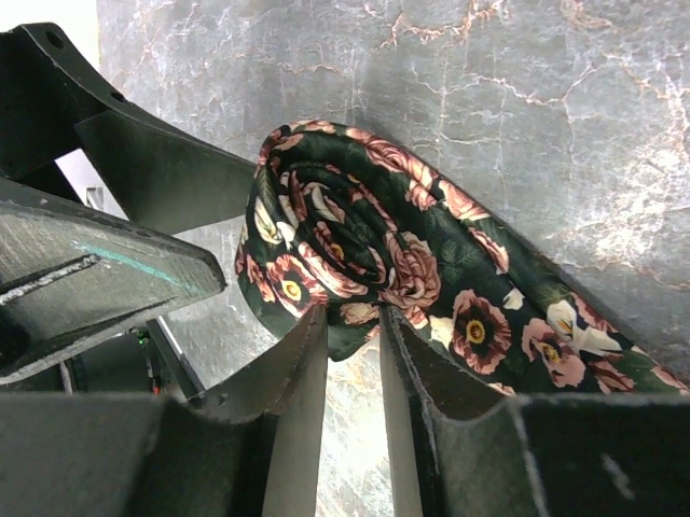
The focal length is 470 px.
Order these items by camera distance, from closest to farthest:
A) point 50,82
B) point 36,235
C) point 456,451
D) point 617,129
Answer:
point 456,451
point 617,129
point 36,235
point 50,82

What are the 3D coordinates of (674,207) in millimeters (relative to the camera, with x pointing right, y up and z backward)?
(72, 11, -100)

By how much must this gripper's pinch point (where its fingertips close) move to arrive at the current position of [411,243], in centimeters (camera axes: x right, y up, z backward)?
(1.9, 2.2, -0.1)

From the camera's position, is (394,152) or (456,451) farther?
(394,152)

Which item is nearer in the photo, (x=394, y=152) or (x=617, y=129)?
(x=617, y=129)

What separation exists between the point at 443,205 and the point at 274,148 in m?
0.058

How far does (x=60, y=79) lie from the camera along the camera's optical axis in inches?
7.46

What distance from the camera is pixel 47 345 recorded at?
0.148 meters

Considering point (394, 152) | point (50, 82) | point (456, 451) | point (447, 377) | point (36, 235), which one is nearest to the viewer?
point (456, 451)

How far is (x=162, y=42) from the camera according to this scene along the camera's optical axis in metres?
0.338

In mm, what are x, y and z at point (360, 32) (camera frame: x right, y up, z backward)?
(6, 84, -172)

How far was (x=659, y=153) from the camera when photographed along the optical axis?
0.101m

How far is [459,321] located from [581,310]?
3.5 cm

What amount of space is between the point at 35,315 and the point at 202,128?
0.183 meters

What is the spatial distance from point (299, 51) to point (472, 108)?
3.92 inches

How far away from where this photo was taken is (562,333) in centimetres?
11.4

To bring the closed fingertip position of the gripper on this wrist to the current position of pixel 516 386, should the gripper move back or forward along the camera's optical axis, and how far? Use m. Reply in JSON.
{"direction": "back", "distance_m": 0.027}

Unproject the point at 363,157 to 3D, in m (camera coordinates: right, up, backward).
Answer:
(0.007, 0.034, -0.158)

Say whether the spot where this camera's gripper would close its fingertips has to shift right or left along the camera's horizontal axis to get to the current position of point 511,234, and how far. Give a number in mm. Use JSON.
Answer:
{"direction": "right", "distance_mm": 44}

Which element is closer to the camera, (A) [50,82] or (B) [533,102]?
(B) [533,102]

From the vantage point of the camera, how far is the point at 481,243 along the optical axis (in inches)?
5.27

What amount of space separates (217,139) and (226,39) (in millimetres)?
57

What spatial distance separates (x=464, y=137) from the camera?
0.141 m

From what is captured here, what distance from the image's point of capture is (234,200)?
0.208 meters

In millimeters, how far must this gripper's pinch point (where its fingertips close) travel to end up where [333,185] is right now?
43

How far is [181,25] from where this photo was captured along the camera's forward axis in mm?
305

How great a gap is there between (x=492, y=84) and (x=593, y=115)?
3.2 cm
